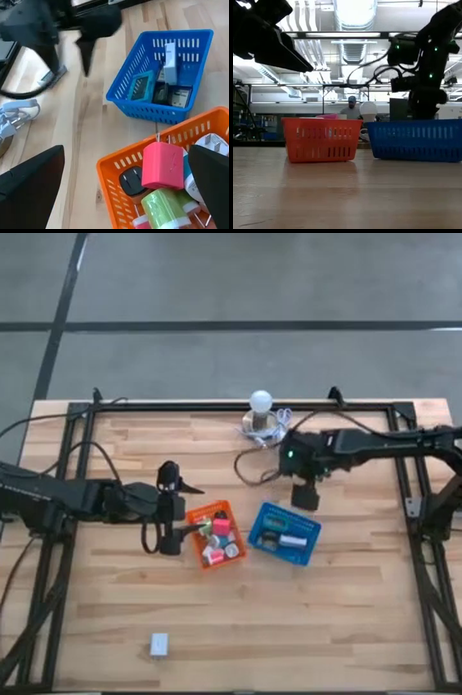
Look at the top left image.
**Can you see if the lime-green ribbed cylinder near [166, 208] is left of the fingertips? (Y/N)**
N

**Can you tell how far the teal block near [141, 88] is from the camera, in cm? Reply in plain English.**
It's 30.5 centimeters away.

**Looking at this wrist-camera photo, should the end effector go up or down to be pointed right at the white bar near [169, 54]? Reply in plain English.**
Go up to aim at the white bar near [169, 54].

**Side of the teal block near [141, 88] with respect to the end effector: left or right? Reply in plain English.**
Right.

**For alignment with the white bar near [169, 54], what lateral step should the arm take, in cm? Reply in plain English.**
Maybe 7.8 centimeters to the right.

**Is the gap between the fingertips and the pink-red cube near [162, 167] smaller than 4 centimeters? (Y/N)**
N

